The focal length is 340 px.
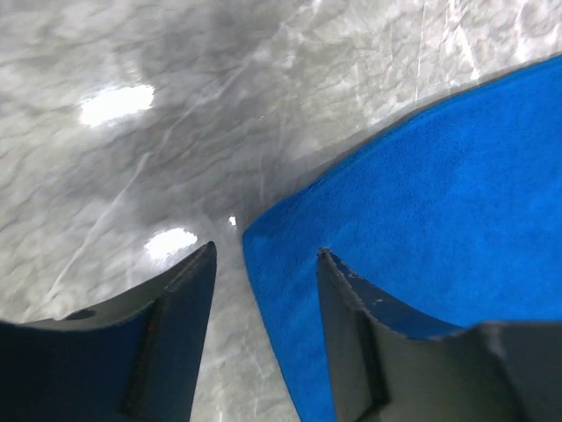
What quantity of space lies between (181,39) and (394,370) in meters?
0.155

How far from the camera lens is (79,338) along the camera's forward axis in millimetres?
48

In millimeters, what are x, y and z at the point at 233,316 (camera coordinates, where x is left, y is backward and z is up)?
(28, -210, -63)

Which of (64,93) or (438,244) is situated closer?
(64,93)

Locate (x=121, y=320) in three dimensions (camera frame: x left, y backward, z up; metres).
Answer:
(0.032, -0.069, -0.021)

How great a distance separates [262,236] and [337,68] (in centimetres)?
9.8

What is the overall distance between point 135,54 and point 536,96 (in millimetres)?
230

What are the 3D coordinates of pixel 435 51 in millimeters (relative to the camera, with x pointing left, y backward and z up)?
(-85, -185, 88)

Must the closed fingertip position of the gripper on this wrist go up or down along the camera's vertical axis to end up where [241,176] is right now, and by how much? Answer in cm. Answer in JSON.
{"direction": "up", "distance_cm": 3.7}

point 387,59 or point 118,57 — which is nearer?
point 118,57

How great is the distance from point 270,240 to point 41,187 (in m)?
0.116

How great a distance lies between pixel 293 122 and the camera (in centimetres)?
17.9

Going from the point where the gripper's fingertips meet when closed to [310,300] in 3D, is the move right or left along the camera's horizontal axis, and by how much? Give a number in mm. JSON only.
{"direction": "right", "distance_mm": 25}

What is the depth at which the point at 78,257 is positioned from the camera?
6.82 inches

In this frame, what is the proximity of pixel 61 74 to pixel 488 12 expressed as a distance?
217 millimetres

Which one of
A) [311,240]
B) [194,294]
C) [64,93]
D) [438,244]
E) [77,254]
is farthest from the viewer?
[438,244]

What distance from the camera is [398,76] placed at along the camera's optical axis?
0.185 metres

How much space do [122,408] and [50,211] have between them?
129 mm

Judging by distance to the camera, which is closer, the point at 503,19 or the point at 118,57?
the point at 118,57

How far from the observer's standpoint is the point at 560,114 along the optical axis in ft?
0.721

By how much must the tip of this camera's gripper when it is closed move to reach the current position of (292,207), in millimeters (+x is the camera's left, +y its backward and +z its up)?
(-13, -43, 21)

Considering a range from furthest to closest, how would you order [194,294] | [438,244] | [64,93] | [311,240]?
[438,244], [311,240], [64,93], [194,294]

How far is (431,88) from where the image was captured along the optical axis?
0.192m

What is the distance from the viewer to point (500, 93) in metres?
0.202

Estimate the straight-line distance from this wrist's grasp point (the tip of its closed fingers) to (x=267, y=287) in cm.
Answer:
6.4

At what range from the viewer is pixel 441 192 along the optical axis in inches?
8.51

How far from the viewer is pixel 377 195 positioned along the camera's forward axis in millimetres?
204
